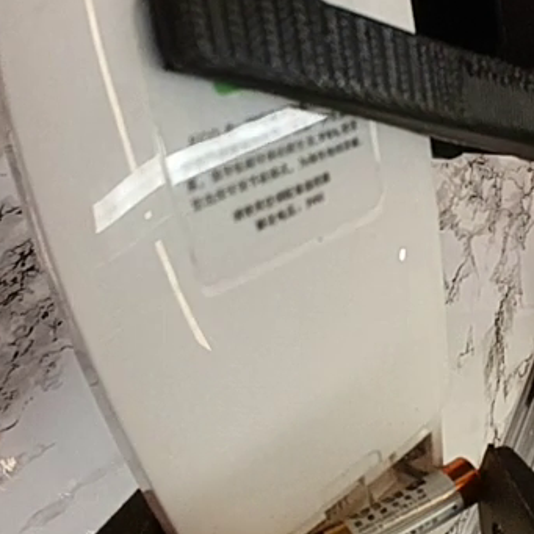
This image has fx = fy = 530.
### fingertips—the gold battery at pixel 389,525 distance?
The fingertips are 1.5 cm from the gold battery at pixel 389,525.

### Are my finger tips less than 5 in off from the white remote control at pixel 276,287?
Yes

